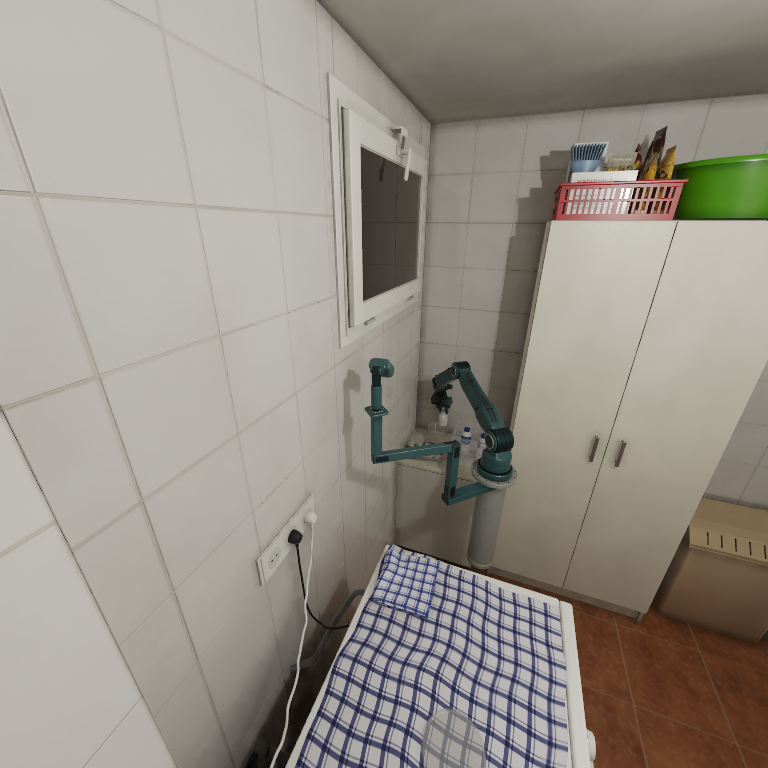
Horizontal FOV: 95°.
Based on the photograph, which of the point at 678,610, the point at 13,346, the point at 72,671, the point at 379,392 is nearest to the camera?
the point at 72,671

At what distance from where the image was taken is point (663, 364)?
4.214 feet

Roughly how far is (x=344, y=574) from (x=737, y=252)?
1761mm

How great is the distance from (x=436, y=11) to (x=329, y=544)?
1.48 m

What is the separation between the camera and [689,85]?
3.752 feet

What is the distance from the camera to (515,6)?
29.42 inches

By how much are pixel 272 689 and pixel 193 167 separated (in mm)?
1287

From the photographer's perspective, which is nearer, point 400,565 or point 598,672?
point 400,565

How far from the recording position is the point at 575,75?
107.7cm

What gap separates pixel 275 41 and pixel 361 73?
39.4 centimetres

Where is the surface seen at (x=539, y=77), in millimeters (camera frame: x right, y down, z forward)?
(486, -957, 1093)

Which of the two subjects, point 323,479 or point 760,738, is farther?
point 760,738

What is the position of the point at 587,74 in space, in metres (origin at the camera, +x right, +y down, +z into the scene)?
(0.622, -0.946, 1.069)

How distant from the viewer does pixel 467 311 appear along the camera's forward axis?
72.22 inches

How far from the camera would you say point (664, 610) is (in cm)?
176.5

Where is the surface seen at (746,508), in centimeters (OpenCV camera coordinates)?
(174.1, 59.8, 168.1)

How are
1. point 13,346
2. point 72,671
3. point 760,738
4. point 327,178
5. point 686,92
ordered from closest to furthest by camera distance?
point 72,671 < point 13,346 < point 327,178 < point 686,92 < point 760,738

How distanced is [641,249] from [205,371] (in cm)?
138.1

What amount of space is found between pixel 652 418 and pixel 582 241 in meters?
0.74

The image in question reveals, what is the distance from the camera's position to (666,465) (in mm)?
1413

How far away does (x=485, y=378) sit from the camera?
1.94 meters

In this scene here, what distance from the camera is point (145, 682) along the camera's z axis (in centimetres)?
58.6
